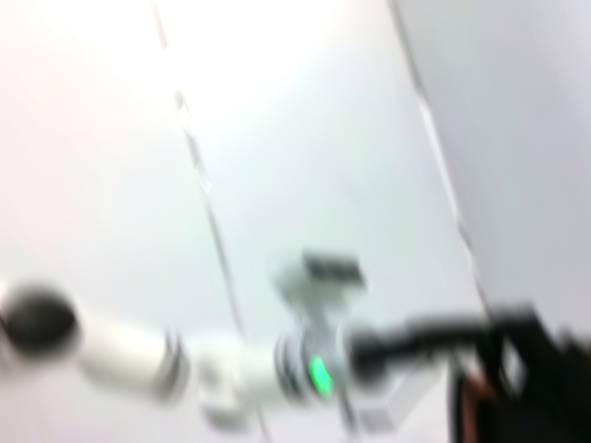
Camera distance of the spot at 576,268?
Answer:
29.4 inches
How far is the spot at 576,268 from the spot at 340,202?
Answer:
14.5 inches
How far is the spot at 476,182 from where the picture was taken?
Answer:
35.9 inches
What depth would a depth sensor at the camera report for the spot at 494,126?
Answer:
33.3 inches
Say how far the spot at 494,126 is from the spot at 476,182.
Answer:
4.1 inches
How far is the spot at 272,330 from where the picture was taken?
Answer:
35.3 inches
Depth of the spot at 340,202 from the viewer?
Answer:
37.0 inches
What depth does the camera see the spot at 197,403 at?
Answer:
34.1 inches
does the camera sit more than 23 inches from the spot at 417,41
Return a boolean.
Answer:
true
